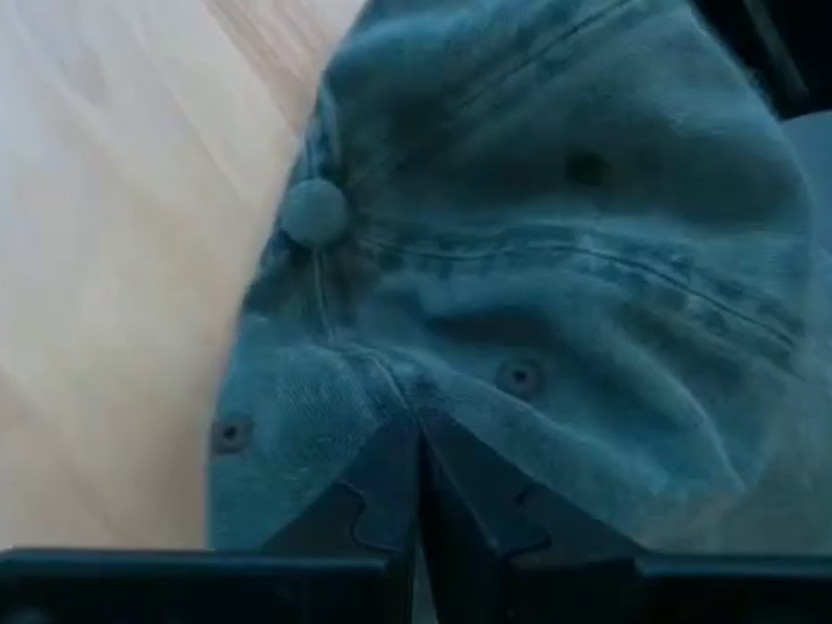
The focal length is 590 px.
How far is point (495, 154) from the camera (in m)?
0.132
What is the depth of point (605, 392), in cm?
11.2
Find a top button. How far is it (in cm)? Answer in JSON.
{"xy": [313, 219], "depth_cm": 13.9}
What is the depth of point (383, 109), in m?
0.138
